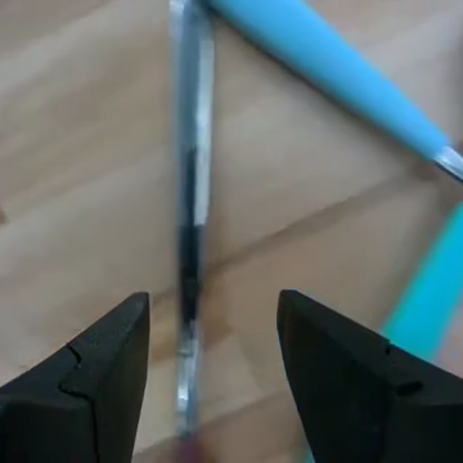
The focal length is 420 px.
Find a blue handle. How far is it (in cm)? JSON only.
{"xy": [283, 26], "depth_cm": 11.3}
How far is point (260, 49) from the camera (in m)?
0.120
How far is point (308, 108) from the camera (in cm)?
12.2
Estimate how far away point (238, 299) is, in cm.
13.2
